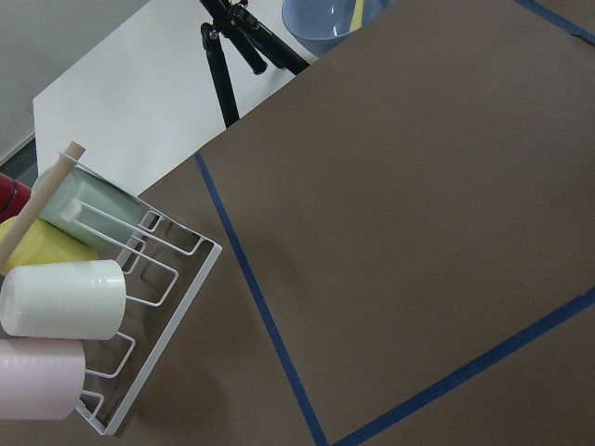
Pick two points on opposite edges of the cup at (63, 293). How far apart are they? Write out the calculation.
Actual span ~ 6.5 cm
Edge pixels: (63, 263), (63, 337)
Apparent span = 337 - 263 = 74 px
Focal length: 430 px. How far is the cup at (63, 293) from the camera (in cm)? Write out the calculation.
Distance from the camera = focal length * actual span / apparent span = 430 * 6.5 / 74 = 37.8 cm
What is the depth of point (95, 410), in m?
0.456
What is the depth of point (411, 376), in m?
0.345
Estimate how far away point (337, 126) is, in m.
0.484
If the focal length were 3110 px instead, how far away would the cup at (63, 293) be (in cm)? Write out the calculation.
Distance from the camera = focal length * actual span / apparent span = 3110 * 6.5 / 74 = 273.2 cm
